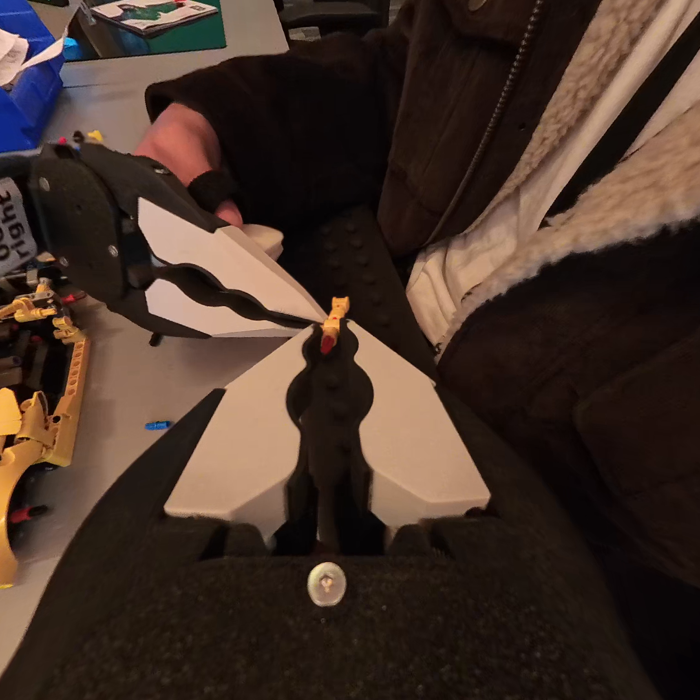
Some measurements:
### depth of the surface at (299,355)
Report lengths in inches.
about 4.3 in

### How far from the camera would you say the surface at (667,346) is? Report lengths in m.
about 0.135 m

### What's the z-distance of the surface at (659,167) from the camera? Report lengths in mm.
about 114 mm

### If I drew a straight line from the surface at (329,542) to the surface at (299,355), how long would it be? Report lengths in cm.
about 12.6 cm

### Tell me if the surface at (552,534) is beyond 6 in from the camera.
no

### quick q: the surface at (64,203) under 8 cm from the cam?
no

